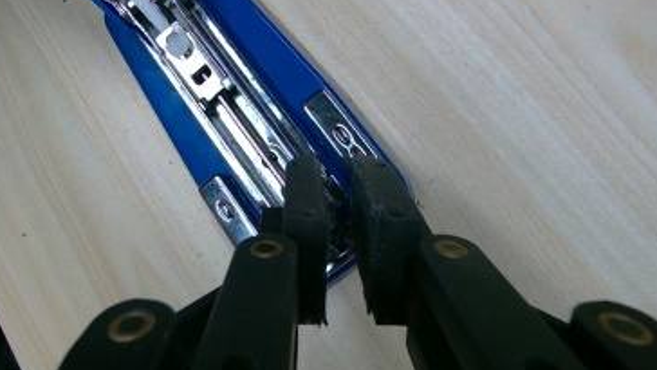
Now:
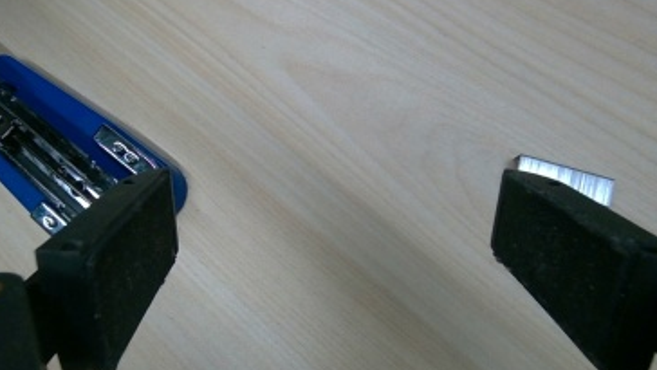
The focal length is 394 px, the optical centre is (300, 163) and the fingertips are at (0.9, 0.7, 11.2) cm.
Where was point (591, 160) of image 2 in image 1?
out of view
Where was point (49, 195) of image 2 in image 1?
[230, 167]
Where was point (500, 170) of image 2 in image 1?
out of view
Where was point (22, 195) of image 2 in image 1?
[191, 158]
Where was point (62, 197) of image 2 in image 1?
[248, 169]
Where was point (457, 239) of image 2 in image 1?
out of view
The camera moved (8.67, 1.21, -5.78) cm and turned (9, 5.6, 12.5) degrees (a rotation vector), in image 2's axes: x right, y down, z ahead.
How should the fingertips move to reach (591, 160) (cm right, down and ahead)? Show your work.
Match in image 1: out of view, so can't triangulate
Estimated depth ~ 16.4 cm
Right of the camera = (x - centre x) * depth / focal length = (591 - 300) * 16.4 / 394 = 12.1 cm
Down from the camera = (y - centre y) * depth / focal length = (160 - 163) * 16.4 / 394 = -0.1 cm
Offset = (right, down, depth) - fingertips = (12.1, -0.1, 16.4) - (0.9, 0.7, 11.2) = (11.2, -0.8, 5.2) cm
Would closing now pinch that exact spot? no
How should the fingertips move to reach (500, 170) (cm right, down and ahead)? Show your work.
Match in image 1: out of view, so can't triangulate
Estimated depth ~ 16.8 cm
Right of the camera = (x - centre x) * depth / focal length = (500 - 300) * 16.8 / 394 = 8.5 cm
Down from the camera = (y - centre y) * depth / focal length = (170 - 163) * 16.8 / 394 = 0.3 cm
Offset = (right, down, depth) - fingertips = (8.5, 0.3, 16.8) - (0.9, 0.7, 11.2) = (7.6, -0.4, 5.6) cm
Would closing now pinch that exact spot? no
